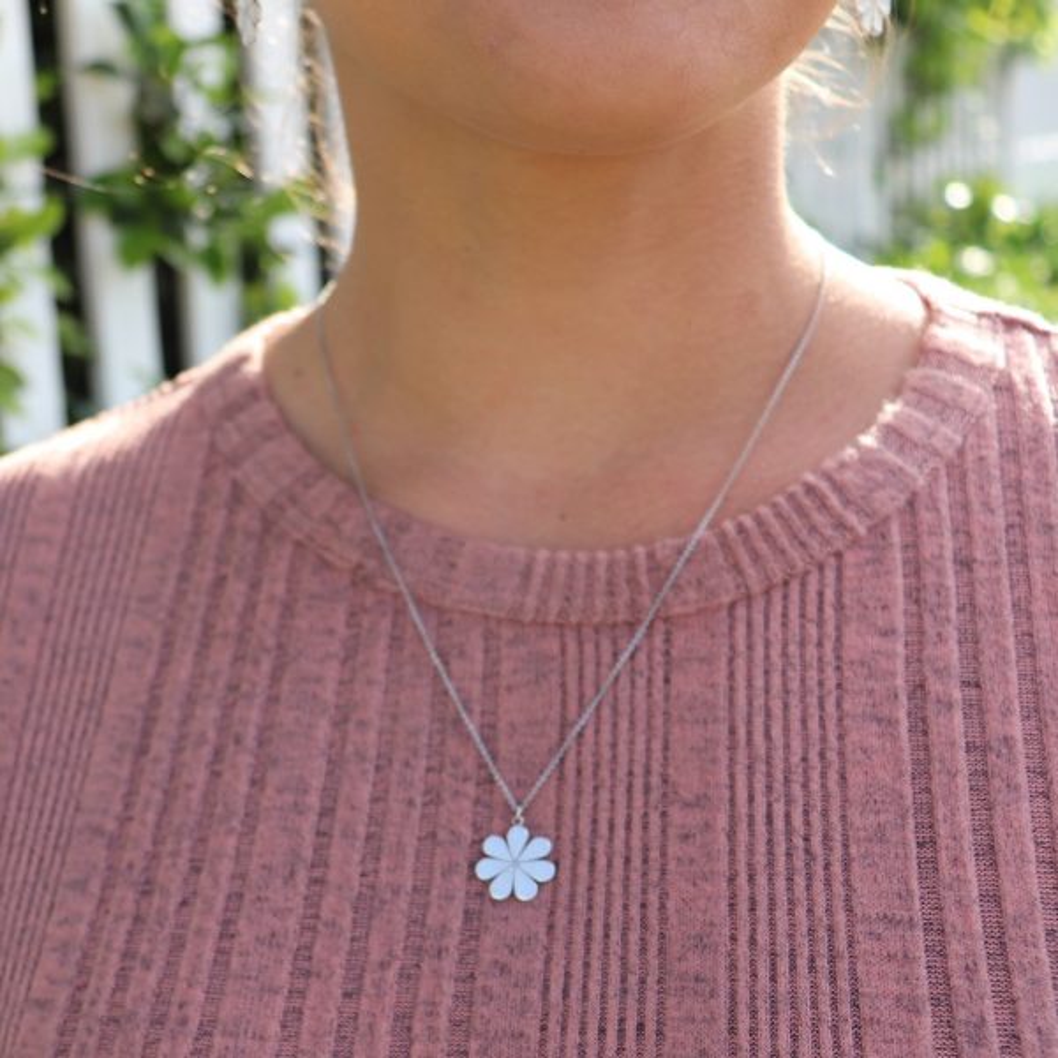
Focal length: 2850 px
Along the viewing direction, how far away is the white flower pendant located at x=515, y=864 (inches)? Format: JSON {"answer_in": 27.8}
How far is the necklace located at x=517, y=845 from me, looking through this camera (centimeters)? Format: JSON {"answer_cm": 70.8}
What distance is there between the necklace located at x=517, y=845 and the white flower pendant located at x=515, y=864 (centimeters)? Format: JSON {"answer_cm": 0.5}
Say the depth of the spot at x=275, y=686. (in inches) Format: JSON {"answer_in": 29.7}
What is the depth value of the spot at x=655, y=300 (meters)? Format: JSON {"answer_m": 0.748}
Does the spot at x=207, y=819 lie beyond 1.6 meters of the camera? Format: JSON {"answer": false}
